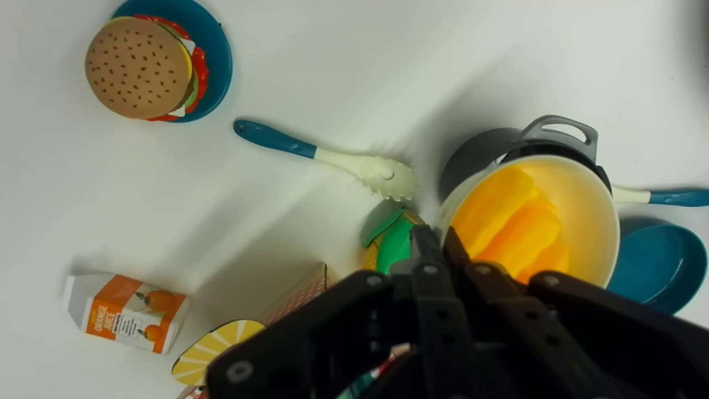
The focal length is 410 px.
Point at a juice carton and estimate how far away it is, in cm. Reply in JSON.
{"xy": [124, 311], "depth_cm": 35.8}
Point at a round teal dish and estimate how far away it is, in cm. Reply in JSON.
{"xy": [661, 266], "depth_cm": 42.8}
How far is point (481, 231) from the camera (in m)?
0.177
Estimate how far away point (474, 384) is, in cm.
7.4
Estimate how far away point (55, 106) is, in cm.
33.9
